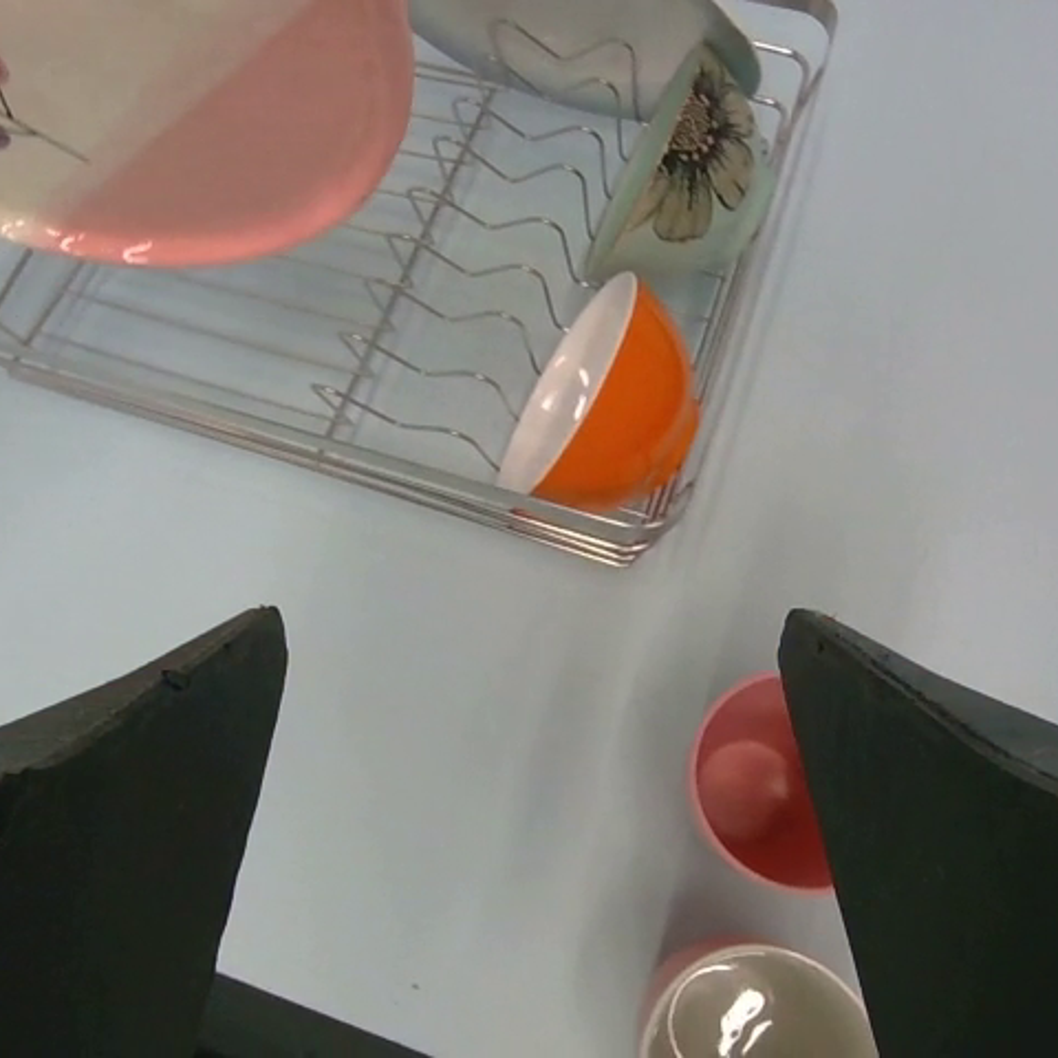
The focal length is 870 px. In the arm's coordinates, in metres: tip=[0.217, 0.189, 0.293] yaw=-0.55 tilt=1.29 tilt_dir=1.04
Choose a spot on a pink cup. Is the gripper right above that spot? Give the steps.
Pink cup: pixel (754, 814)
Where the gripper would land: (591, 802)
Error right in the image ≈ 0.074 m
Error up in the image ≈ -0.006 m
Image right, in the arm's axes = (cos(yaw), sin(yaw)) = (cos(-0.55), sin(-0.55)) = (0.853, -0.523)
Image up, in the arm's axes = (-sin(yaw), cos(yaw)) = (0.523, 0.853)
Move = error right * image right + error up * image up = 0.074 * (0.853, -0.523) + (-0.006) * (0.523, 0.853) = (0.060, -0.044) m
Target = tip + move = (0.217, 0.189) + (0.060, -0.044) = (0.277, 0.145) m
Length of the move = sqrt(0.060^2 + (-0.044)^2) = 0.074 m
Lined up (within 0.02 m)? 0.074 >= 0.02, so no
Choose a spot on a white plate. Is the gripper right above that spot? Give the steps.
White plate: pixel (602, 56)
Where the gripper would land: (591, 802)
Error right in the image ≈ 0.020 m
Error up in the image ≈ 0.373 m
Image right, in the arm's axes = (cos(yaw), sin(yaw)) = (cos(-0.55), sin(-0.55)) = (0.853, -0.523)
Image up, in the arm's axes = (-sin(yaw), cos(yaw)) = (0.523, 0.853)
Move = error right * image right + error up * image up = 0.020 * (0.853, -0.523) + 0.373 * (0.523, 0.853) = (0.212, 0.308) m
Target = tip + move = (0.217, 0.189) + (0.212, 0.308) = (0.429, 0.497) m
Length of the move = sqrt(0.212^2 + 0.308^2) = 0.374 m
Lined up (within 0.02 m)? 0.374 >= 0.02, so no
